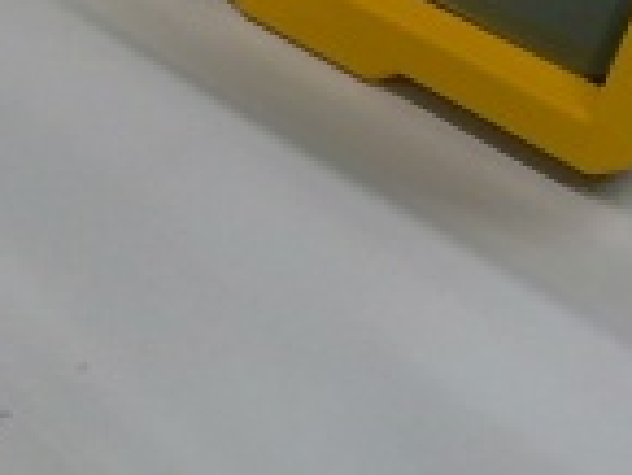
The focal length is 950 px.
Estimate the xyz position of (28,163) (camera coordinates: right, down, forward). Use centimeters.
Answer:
(-7.0, -1.8, 22.6)

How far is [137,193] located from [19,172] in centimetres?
2.9

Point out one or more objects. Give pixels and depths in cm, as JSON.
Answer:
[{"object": "organizer", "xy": [398, 23], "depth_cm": 25.1}]

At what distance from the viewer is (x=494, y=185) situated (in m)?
0.248

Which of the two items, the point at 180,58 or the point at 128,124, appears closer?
the point at 128,124

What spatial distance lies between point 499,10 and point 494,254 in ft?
0.216

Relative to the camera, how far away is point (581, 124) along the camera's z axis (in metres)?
0.234

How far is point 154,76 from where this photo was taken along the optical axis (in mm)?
258

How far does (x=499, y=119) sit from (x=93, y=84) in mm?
108

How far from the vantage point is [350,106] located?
262 millimetres

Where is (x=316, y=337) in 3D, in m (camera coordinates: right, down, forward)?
(0.000, 0.021, 0.202)

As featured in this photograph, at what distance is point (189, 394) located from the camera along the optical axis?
0.187m

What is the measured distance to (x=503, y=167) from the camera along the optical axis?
25.3 cm

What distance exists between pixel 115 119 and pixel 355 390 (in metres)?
0.098

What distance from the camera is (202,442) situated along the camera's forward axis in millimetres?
180

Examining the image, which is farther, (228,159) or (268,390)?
(228,159)

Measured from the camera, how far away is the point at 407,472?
18.3 cm

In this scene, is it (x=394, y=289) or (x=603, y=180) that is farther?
(x=603, y=180)
